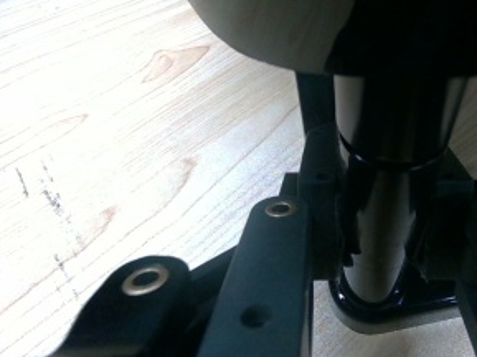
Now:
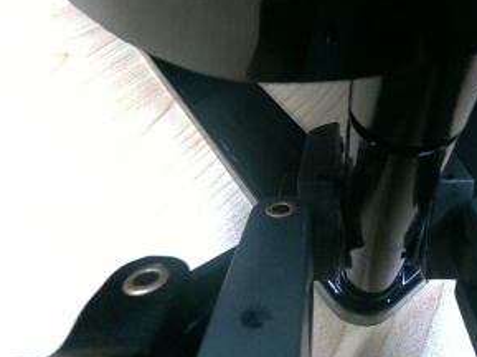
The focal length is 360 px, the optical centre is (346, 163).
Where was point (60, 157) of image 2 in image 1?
[211, 144]
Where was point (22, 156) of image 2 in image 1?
[180, 139]
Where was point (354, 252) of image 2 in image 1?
on the gripper
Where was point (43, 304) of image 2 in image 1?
hidden
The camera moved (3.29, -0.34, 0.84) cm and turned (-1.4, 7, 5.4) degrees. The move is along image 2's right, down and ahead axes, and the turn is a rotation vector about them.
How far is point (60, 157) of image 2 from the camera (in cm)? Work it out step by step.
Match in image 1: (211, 144)
Lens distortion: small
Corrected for the turn = (211, 144) rotated by (1.4, -7, -5.4) degrees = (156, 150)
Parallax in x = 156 - 60 = 96 px
Pixels from centre = 156 - 346 = -190 px
Depth = (focal length · move right - pixels from centre · move ahead) / parallax = (360 · 3.29 - (-190) · 0.84) / 96 = (1184.4 - (-159.6)) / 96 = 1344 / 96 = 14.0 cm
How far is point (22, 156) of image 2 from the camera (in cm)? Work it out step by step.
Match in image 1: (180, 139)
Lens distortion: small
Corrected for the turn = (180, 139) rotated by (1.4, -7, -5.4) degrees = (121, 147)
Parallax in x = 121 - 22 = 99 px
Pixels from centre = 121 - 346 = -225 px
Depth = (focal length · move right - pixels from centre · move ahead) / parallax = (360 · 3.29 - (-225) · 0.84) / 99 = (1184.4 - (-189)) / 99 = 1373.4 / 99 = 13.9 cm
